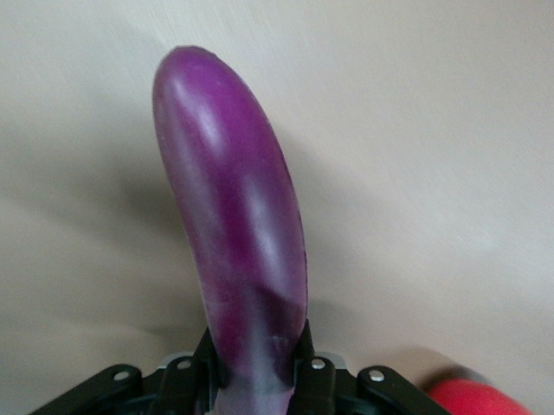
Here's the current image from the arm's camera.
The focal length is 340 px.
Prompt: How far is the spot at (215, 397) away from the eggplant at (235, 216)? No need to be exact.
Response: About 9 cm

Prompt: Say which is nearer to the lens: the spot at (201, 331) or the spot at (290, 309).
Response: The spot at (290, 309)

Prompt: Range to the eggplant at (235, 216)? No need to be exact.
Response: About 9 cm

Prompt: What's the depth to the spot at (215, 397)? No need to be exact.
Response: About 14 cm

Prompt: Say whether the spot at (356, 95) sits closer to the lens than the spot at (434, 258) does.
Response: Yes

